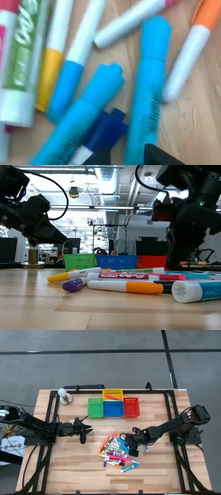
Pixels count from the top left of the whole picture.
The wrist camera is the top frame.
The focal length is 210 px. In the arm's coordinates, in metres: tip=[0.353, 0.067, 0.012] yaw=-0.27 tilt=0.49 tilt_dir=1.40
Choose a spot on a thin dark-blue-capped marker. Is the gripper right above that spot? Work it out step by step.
Thin dark-blue-capped marker: at (106, 131)
Going straight down, the gripper lands at: (127, 150)
Offset right in the image ≈ -0.012 m
Offset up in the image ≈ 0.010 m
Image right, in the arm's axes = (cos(yaw), sin(yaw)) = (cos(-0.27), sin(-0.27)) = (0.964, -0.267)
Image up, in the arm's axes = (-sin(yaw), cos(yaw)) = (0.267, 0.964)
Move = offset right × image right + offset up × image up = -0.012 × (0.964, -0.267) + 0.010 × (0.267, 0.964) = (-0.009, 0.013) m
Target = tip + move = (0.353, 0.067) + (-0.009, 0.013) = (0.344, 0.080) m
Length of the move = √((-0.009)² + 0.013²) = 0.016 m
Lined up (within 0.02 m)? 0.016 < 0.02, so yes
